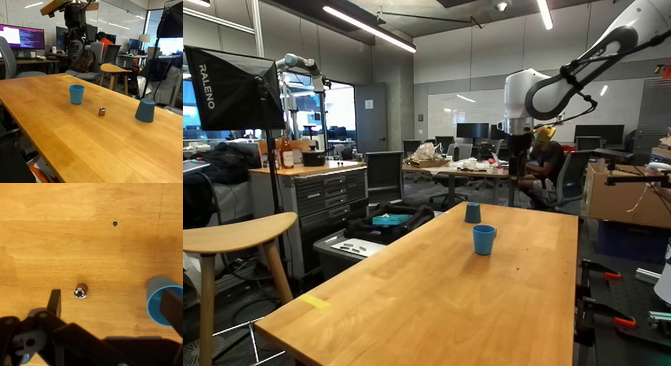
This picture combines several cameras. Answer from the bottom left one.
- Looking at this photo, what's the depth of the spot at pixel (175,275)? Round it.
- Close to 0.39 metres.
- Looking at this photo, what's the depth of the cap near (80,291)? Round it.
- Close to 0.40 metres.
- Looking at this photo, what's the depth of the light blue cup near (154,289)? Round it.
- Close to 0.33 metres.
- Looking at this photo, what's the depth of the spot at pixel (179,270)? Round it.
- Close to 0.38 metres.
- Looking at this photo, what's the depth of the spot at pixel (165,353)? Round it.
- Close to 0.09 metres.
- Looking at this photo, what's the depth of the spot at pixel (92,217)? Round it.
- Close to 0.37 metres.
